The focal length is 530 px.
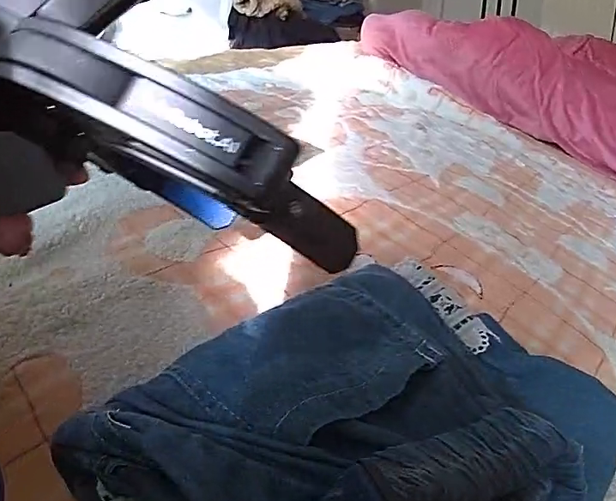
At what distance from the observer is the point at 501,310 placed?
34.4cm

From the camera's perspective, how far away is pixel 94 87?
0.117 metres

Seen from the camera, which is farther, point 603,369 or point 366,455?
point 603,369

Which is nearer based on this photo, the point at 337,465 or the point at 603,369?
the point at 337,465

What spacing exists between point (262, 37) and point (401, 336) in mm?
1772

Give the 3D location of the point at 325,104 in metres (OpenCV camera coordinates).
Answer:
(0.030, -0.195, 0.690)

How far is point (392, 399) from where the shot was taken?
0.192m

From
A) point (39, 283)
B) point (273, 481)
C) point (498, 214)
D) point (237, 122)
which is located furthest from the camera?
point (498, 214)

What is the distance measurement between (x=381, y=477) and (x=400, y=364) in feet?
0.354

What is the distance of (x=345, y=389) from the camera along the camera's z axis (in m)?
0.193

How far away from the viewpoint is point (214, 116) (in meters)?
0.126

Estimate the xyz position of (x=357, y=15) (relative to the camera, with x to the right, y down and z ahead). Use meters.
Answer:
(0.297, -1.156, 2.428)

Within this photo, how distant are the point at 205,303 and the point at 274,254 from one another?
0.072 m

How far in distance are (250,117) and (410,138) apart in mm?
526

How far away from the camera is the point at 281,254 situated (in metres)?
0.352

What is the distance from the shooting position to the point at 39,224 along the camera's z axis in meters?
0.339

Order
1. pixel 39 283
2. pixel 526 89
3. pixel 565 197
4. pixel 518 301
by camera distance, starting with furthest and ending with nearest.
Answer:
pixel 526 89 → pixel 565 197 → pixel 518 301 → pixel 39 283

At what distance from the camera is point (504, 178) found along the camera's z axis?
57.8 cm

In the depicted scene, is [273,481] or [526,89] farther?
[526,89]

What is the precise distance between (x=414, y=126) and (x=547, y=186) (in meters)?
0.185

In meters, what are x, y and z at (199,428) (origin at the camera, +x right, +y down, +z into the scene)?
(-0.036, 0.061, 0.170)

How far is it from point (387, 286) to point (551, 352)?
140 millimetres

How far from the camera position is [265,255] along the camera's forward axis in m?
0.347
